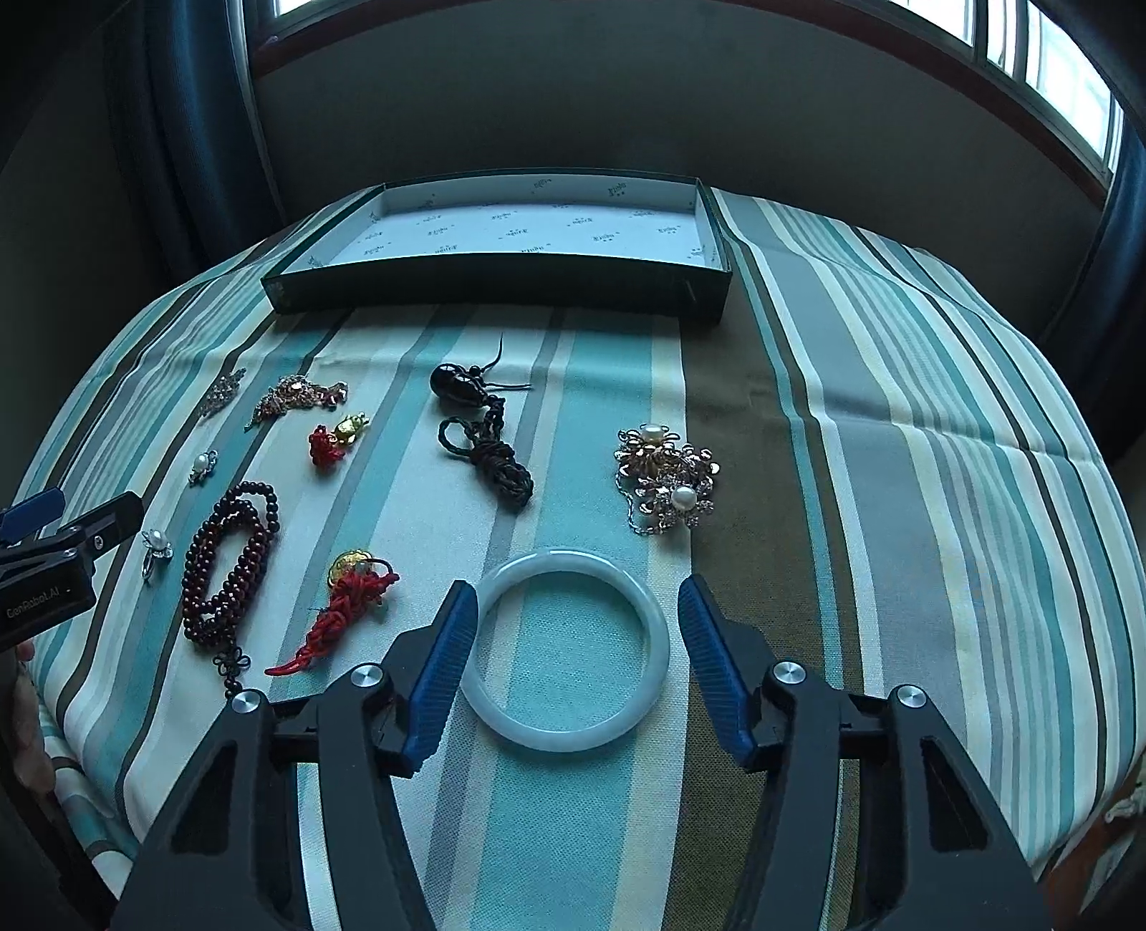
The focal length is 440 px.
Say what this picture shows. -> A gripper is positioned around a pale bangle on a striped cloth, with other jewellery and an empty box nearby.
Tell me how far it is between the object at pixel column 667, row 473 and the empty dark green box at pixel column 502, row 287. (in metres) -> Roughly 0.156 m
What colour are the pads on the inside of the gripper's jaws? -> Blue
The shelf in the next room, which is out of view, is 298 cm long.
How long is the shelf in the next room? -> 298 cm
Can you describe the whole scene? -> Several pieces of jewellery and knotted cord ornaments are spread out on a striped cloth, with an open, empty box behind them. A pale ring-shaped bangle lies between the two jaws of a gripper at the front. Part of another gripper shows at the left edge, and there are dark curtains and bright windows in the background.
